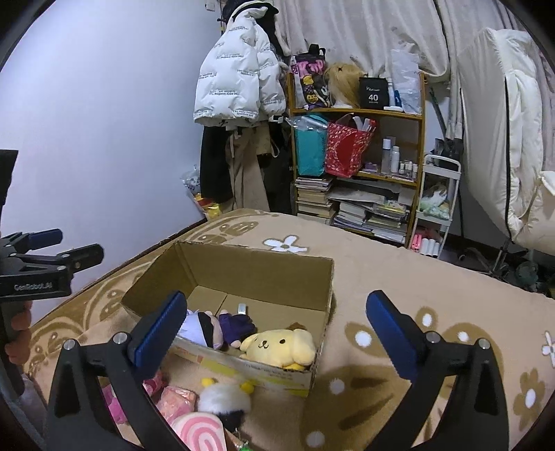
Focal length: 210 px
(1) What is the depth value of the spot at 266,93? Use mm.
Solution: 875
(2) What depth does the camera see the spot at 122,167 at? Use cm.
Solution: 92.3
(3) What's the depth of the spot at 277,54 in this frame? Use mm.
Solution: 924
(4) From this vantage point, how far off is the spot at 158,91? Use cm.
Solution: 92.5
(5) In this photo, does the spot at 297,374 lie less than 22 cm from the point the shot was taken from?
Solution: Yes
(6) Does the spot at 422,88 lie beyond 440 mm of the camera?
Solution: Yes
